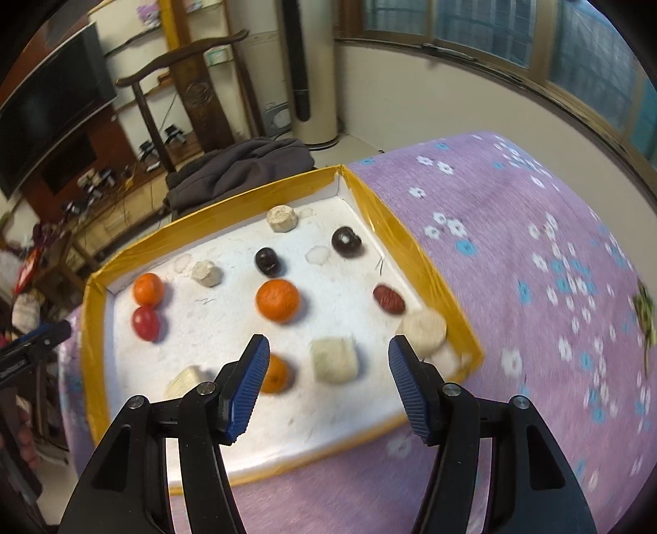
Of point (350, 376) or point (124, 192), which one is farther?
point (124, 192)

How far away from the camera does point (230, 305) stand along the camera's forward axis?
211mm

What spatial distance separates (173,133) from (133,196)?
539 millimetres

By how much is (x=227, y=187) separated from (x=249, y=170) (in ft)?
0.281

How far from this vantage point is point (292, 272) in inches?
8.93

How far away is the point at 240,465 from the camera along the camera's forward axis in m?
0.140

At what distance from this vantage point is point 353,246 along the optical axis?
22.1 cm

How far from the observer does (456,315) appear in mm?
163

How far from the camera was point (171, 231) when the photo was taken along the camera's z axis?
21.6 centimetres

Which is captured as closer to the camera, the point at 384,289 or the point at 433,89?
the point at 384,289

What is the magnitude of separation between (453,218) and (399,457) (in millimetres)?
251

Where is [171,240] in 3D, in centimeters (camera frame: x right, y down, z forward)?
(-16.0, -3.4, 22.5)

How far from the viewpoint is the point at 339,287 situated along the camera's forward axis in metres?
0.217

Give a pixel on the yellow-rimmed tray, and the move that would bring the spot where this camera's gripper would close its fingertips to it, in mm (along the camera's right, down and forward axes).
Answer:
(415, 254), offset (70, -52, 63)

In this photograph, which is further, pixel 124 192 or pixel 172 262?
pixel 124 192

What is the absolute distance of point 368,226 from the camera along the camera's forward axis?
244mm

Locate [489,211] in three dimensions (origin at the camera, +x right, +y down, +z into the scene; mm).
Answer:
(208, -80, 267)

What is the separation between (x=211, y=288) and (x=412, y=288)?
0.598 feet
